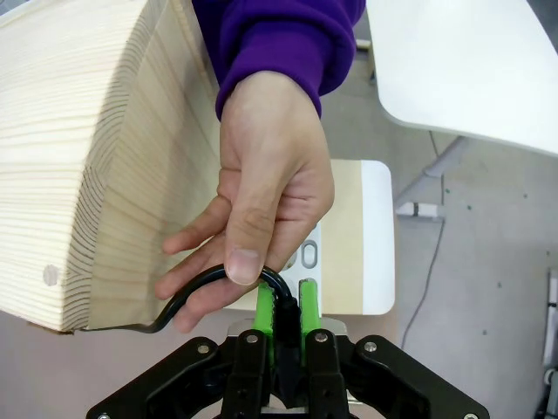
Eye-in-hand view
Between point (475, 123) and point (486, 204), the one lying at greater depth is point (486, 204).
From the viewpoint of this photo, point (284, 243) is 181 millimetres away.
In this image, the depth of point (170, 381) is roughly 83 millimetres.
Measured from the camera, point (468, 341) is 1173 millimetres away.
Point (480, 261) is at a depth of 1264 millimetres.
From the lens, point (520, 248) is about 1270 millimetres away.
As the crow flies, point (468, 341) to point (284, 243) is 1423 millimetres.
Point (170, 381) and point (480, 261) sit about 1543 millimetres from each other.
